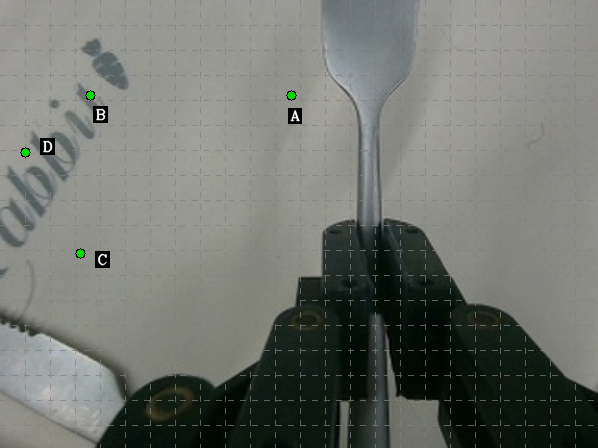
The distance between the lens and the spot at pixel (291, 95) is 14.9 centimeters.
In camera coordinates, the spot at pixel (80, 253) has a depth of 14.0 centimeters.
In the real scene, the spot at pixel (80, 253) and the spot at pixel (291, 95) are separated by 8.9 centimeters, point to point.
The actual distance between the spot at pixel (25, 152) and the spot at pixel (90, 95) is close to 2.8 centimeters.
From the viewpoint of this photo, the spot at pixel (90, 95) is 14.5 centimeters away.
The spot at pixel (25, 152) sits 14.2 centimeters from the camera.
